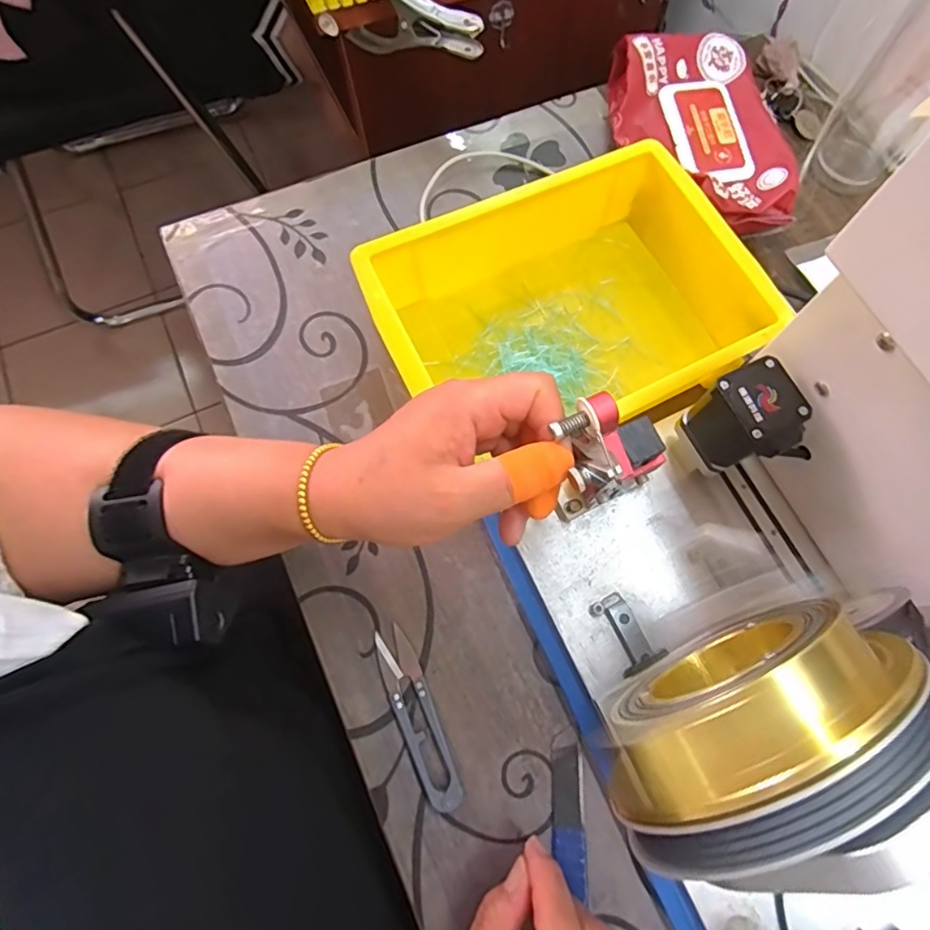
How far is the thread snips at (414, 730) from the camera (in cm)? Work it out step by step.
Endpoints: (379, 632), (447, 814)
Actual size ≈ 11.4 cm
Apparent size = sqrt((447 - 379)^2 + (814 - 632)^2) = 194 px
Focal length ≈ 550 px
Depth = focal length * actual size / apparent size = 550 * 11.4 / 194 = 32.3 cm
